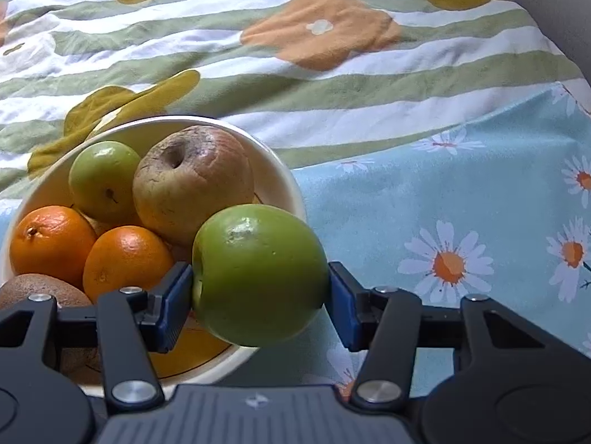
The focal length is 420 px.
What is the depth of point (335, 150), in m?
0.554
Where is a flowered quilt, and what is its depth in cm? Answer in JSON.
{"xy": [328, 43], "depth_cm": 70.0}
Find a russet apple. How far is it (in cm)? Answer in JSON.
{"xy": [198, 172], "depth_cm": 22.1}
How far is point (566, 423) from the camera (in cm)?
3.9
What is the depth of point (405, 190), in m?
0.280
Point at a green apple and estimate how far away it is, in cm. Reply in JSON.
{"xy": [260, 263], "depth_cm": 12.1}
